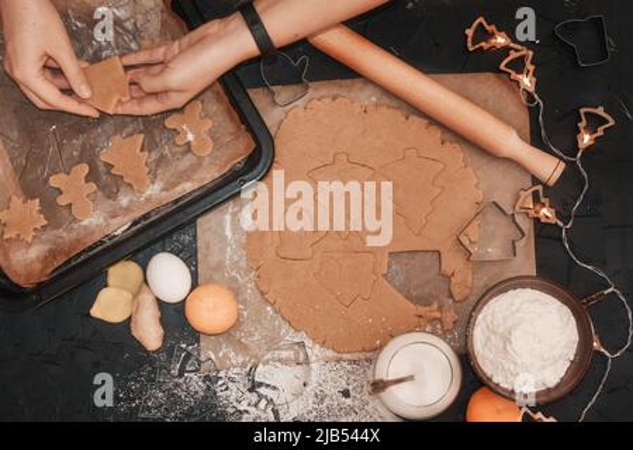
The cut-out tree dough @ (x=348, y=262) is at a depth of 118.2 centimeters.
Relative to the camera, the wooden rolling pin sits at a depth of 115.1 centimeters.
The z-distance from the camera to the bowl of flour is 108.5 centimeters.
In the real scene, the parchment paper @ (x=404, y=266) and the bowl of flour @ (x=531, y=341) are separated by 17.4 centimeters, point to point.
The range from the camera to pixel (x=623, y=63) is 119.7 centimeters.
